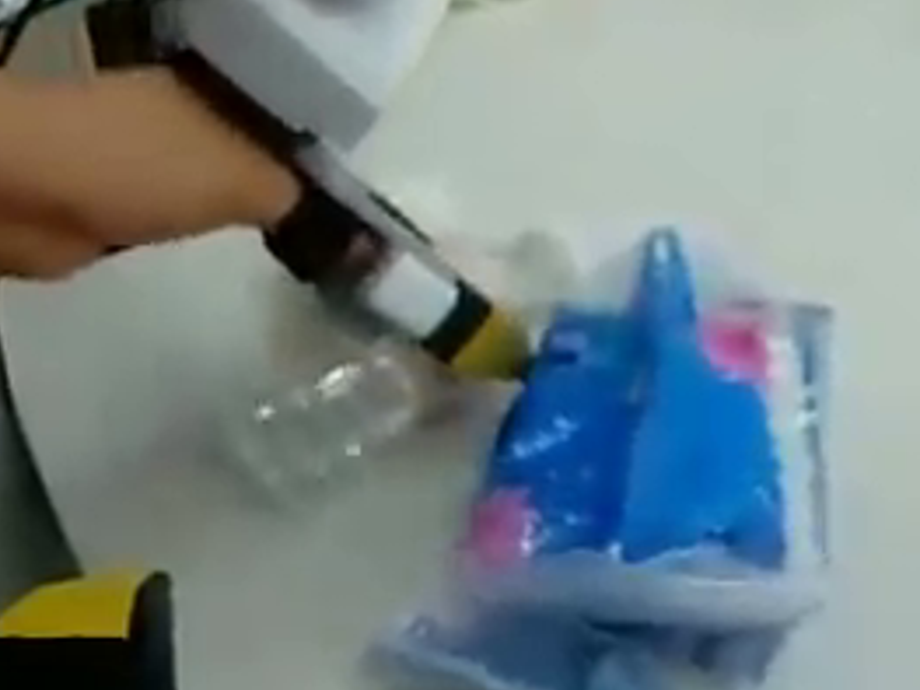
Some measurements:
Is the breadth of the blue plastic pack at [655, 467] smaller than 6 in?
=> Yes
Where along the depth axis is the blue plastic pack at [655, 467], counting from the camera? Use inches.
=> It's 8.0 in away.
